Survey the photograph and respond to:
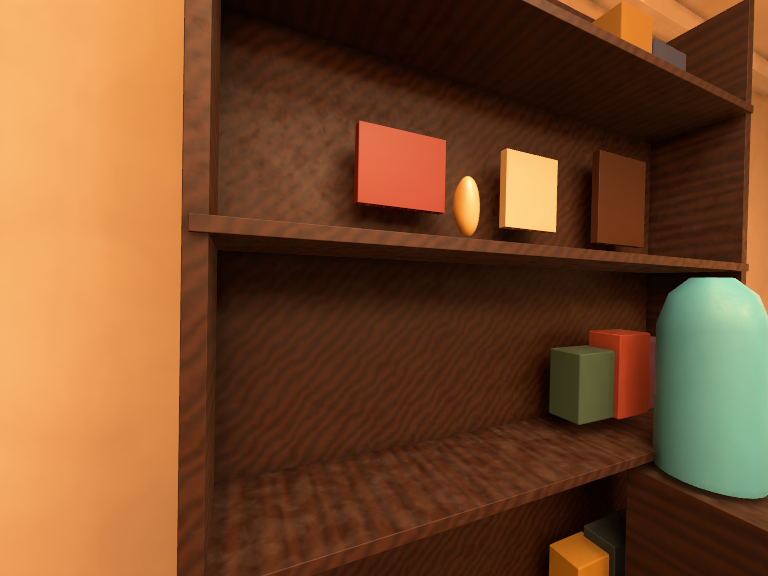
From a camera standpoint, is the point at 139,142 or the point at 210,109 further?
the point at 139,142

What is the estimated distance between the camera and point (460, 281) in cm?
117.6

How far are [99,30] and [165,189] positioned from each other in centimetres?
47.3

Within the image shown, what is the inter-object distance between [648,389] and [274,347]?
1342mm

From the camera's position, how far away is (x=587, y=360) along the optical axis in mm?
1139

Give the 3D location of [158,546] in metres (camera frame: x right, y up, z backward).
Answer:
(-0.716, -0.820, -1.069)

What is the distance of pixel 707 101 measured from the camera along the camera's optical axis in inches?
49.01

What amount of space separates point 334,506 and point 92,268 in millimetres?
955

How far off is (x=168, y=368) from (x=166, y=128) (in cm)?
75.7

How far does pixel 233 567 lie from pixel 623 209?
1681mm

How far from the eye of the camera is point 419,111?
1.097m

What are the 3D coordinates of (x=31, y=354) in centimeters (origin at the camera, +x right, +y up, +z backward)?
(-98.1, -18.5, -93.8)

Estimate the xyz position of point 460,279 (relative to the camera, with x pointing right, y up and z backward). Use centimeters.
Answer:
(26.7, 3.0, -117.5)

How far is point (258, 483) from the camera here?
2.857ft

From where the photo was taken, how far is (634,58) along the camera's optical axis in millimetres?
1021

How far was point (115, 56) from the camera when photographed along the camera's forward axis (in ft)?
3.290

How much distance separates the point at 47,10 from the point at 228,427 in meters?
1.257

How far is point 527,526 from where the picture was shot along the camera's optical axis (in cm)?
132.8

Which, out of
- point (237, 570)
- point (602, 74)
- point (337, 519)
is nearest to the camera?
point (237, 570)

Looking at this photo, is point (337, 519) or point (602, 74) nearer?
point (337, 519)

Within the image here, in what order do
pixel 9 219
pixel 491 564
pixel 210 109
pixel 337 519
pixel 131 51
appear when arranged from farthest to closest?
pixel 491 564 > pixel 131 51 > pixel 9 219 > pixel 337 519 > pixel 210 109

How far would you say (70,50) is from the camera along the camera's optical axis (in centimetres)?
96.1

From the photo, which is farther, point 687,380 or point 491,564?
point 491,564
